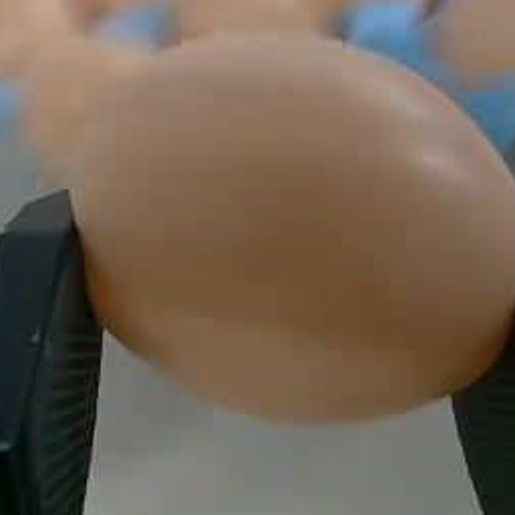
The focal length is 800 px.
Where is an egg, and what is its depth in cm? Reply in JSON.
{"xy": [300, 226], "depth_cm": 7.2}
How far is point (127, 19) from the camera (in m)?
0.212
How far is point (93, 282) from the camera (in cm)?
8.2
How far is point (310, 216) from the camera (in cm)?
7.2
